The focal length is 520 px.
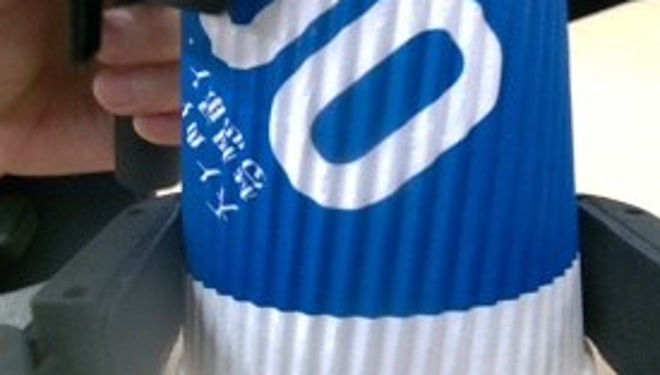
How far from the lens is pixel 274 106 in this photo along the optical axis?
0.06m

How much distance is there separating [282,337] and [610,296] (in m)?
0.05

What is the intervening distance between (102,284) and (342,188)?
3.0 cm

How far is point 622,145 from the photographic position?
0.34m

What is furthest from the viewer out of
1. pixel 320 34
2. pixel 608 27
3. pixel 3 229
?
pixel 608 27

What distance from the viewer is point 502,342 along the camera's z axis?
2.44 inches

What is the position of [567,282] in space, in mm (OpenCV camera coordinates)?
(32, 13, 69)

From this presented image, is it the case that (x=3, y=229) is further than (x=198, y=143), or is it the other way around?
(x=3, y=229)

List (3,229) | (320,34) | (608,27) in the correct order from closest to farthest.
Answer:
1. (320,34)
2. (3,229)
3. (608,27)

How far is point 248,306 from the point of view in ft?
0.21

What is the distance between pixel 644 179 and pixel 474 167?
289 mm

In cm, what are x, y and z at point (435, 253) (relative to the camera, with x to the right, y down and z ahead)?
(1.2, 0.8, 6.0)

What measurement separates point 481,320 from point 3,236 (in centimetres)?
34.8

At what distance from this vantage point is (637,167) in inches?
12.22

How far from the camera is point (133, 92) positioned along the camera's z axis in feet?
0.51

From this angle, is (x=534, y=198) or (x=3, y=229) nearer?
(x=534, y=198)

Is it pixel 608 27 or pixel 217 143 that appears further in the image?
pixel 608 27

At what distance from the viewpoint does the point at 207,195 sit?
69 millimetres

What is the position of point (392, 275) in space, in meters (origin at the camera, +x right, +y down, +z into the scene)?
(0.007, 0.010, 0.060)

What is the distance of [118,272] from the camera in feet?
0.21

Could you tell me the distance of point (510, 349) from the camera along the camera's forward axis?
0.204ft
